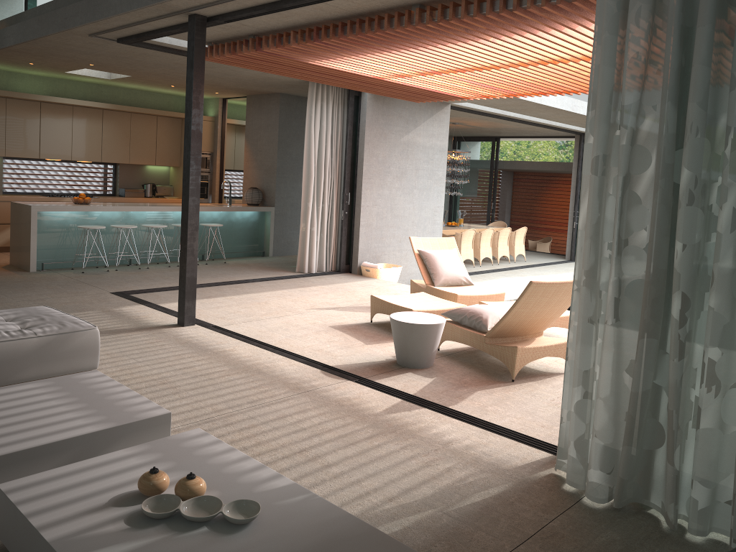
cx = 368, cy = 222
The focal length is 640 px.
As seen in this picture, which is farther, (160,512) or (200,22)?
(200,22)

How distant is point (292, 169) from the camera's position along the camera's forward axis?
1173 cm

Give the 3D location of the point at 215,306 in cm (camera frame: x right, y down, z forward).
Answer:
(-172, 95, 717)

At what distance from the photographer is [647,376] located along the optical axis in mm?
2969

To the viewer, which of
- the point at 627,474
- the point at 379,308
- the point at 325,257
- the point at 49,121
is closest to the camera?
the point at 627,474

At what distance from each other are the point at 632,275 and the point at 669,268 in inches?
6.8

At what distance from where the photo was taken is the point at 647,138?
122 inches

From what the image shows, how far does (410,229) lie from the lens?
36.0 feet

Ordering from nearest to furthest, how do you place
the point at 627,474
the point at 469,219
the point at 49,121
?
the point at 627,474 → the point at 49,121 → the point at 469,219

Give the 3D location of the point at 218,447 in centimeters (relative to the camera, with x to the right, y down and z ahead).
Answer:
(-69, 103, 292)

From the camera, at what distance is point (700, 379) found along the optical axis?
2.93 metres

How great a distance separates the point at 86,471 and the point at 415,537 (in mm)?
1409

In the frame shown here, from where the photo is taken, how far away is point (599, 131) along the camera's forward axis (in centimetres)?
311

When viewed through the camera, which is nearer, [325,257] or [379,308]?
[379,308]

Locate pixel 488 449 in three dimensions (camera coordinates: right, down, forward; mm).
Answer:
(695, 1310, 3667)

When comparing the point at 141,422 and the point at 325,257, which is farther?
the point at 325,257

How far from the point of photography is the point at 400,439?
12.3ft

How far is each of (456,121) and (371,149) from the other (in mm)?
5362

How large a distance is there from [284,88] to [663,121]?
8.55 meters

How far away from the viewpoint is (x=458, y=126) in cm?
1622

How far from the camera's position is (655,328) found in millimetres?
2947

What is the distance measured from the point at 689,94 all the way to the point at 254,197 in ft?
30.6

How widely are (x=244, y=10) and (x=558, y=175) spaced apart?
17.4 meters
